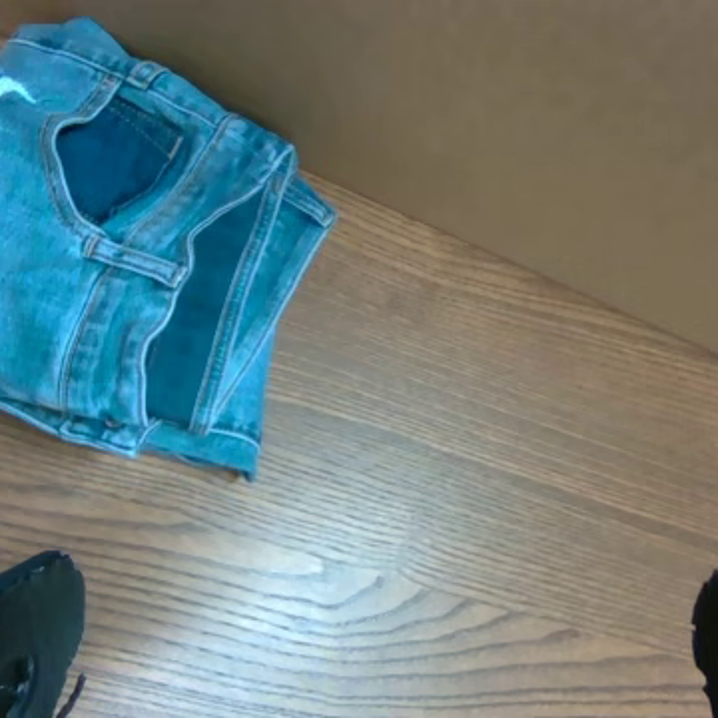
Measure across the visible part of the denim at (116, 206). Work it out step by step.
True size ≈ 20.2 cm
Opposite edges: (40, 428), (165, 68)
Size in the image = sqrt((165 - 40)^2 + (428 - 68)^2) = 381 px
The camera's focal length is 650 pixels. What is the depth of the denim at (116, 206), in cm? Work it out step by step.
Depth = focal length * true size / size in the image = 650 * 20.2 / 381 = 34.5 cm
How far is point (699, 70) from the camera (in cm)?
30.0
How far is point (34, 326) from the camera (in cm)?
30.2
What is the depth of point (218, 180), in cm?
34.6
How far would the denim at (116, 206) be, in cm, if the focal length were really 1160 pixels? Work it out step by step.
Depth = focal length * true size / size in the image = 1160 * 20.2 / 381 = 61.5 cm
